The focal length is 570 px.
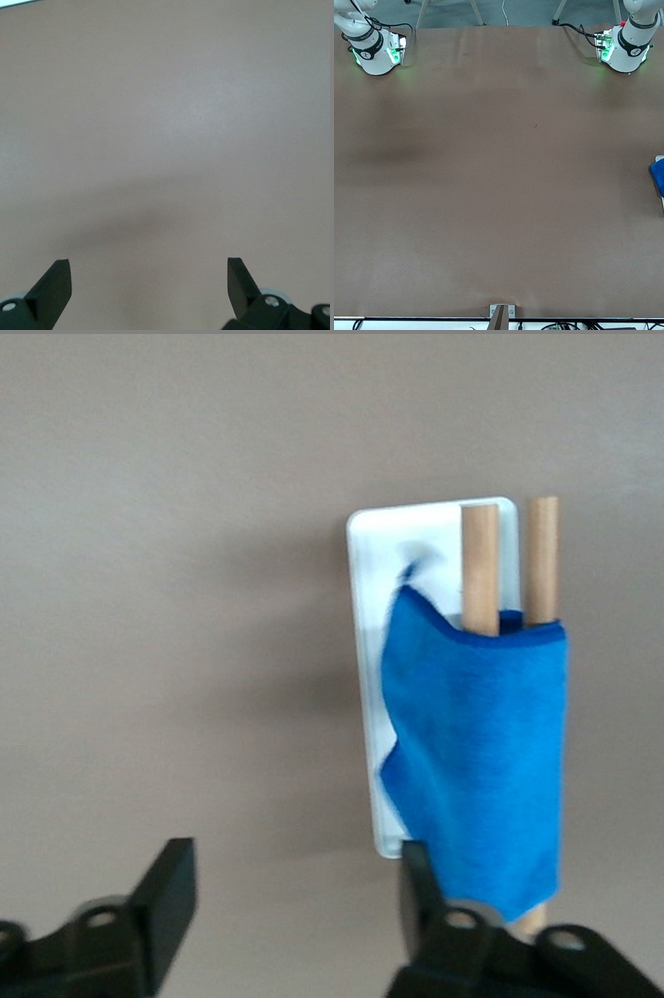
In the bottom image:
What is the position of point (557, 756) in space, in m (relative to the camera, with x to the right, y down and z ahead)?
(0.111, 0.044, 0.276)

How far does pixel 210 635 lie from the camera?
0.368 m

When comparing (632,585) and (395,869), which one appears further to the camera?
(395,869)

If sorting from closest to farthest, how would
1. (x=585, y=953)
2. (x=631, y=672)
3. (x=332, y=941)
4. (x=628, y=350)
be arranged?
(x=585, y=953) < (x=628, y=350) < (x=631, y=672) < (x=332, y=941)

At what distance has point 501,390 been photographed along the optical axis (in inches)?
13.86

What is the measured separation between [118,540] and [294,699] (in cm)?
15.0

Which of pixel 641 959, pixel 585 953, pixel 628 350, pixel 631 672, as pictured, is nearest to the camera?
pixel 585 953

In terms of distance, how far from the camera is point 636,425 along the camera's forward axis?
36.6 cm

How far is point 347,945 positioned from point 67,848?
222 mm

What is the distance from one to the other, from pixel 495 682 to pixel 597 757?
22.1cm

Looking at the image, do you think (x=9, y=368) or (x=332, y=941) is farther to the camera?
(x=332, y=941)

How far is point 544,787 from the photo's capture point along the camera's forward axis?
273 millimetres

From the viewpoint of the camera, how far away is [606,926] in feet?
1.494

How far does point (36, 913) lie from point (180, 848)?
329mm

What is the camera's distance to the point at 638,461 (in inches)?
14.61

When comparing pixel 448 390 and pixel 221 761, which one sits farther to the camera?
pixel 221 761

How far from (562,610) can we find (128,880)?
36.3 cm

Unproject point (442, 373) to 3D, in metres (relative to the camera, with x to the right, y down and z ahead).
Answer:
(0.068, -0.179, 0.346)

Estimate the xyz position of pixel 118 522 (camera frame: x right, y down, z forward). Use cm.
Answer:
(-13.1, -8.8, 34.6)

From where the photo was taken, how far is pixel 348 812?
0.407 metres

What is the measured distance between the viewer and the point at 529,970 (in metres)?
0.104

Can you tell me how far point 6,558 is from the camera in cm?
34.4

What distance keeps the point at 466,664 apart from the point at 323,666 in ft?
0.479
